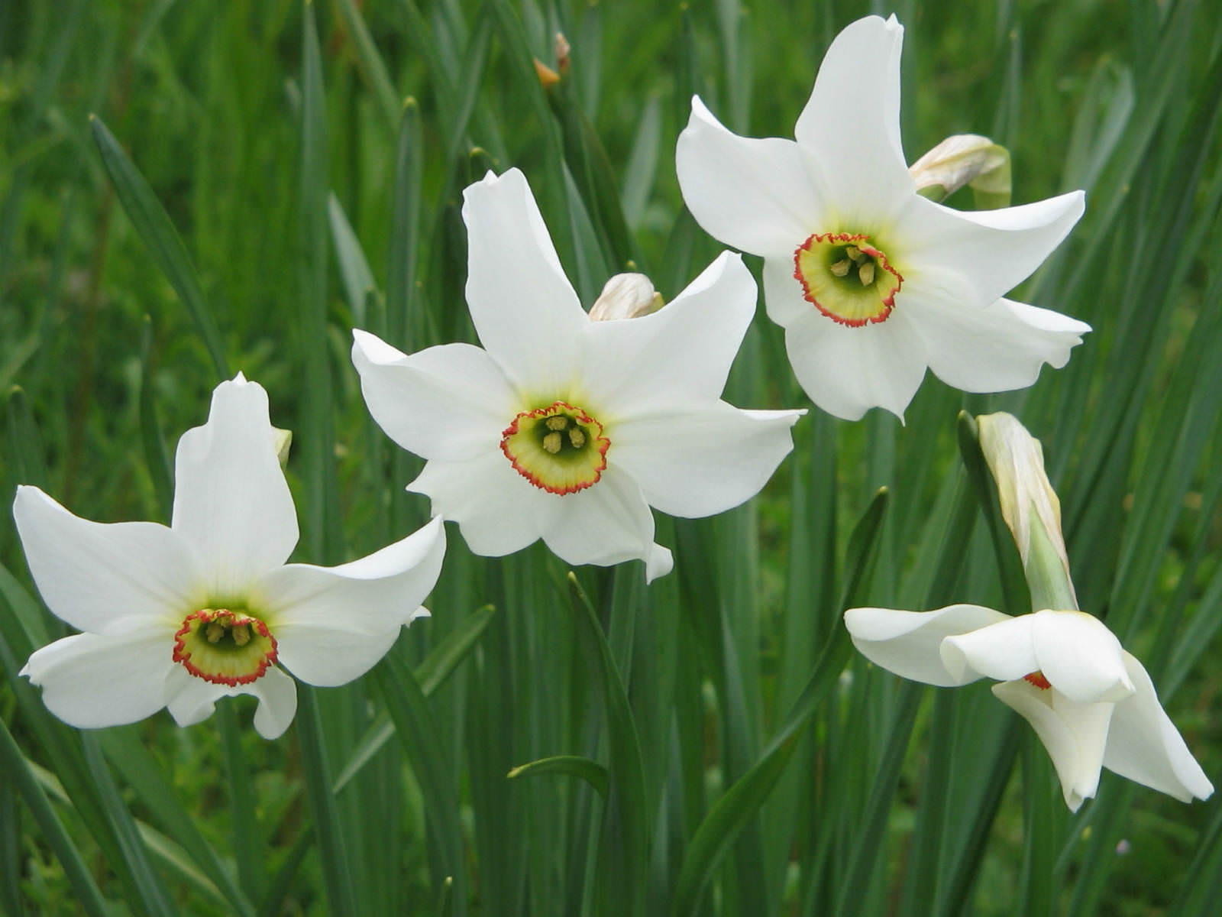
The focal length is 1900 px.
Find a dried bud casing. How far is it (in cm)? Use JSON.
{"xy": [1028, 509], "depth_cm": 27.1}
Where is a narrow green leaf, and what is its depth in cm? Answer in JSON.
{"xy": [160, 238], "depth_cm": 32.9}
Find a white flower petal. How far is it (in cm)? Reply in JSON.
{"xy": [234, 492], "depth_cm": 26.0}
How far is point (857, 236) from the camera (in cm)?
28.4
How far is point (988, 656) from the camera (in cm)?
25.0
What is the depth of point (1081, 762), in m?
0.25
